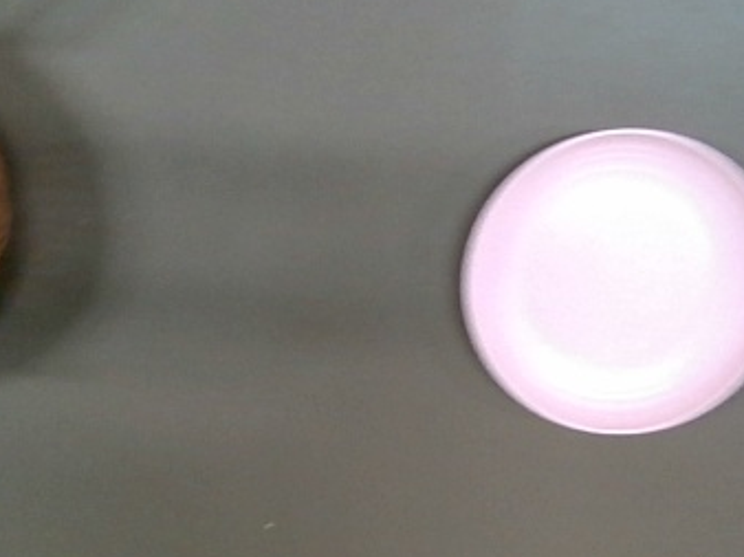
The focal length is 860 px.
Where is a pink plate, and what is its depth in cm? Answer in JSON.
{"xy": [624, 291], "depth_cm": 54.8}
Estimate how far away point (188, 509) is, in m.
0.607
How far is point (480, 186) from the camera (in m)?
0.541
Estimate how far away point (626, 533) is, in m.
0.596
